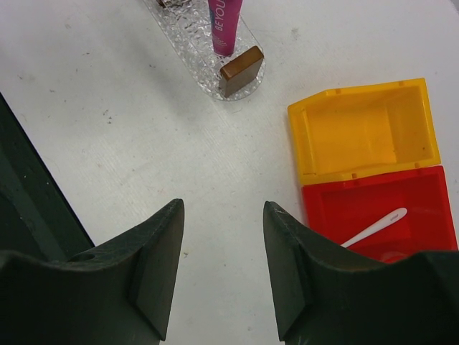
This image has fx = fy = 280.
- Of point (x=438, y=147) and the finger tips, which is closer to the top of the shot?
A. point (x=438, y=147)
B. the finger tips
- A. point (x=438, y=147)
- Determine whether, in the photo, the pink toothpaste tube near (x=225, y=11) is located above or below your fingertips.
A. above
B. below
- A. above
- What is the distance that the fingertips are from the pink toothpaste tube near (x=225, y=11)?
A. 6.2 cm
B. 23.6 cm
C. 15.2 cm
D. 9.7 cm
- B. 23.6 cm
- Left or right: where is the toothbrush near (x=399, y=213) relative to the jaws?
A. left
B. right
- B. right
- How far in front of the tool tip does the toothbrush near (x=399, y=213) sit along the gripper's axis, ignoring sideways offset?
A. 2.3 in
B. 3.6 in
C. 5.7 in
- C. 5.7 in
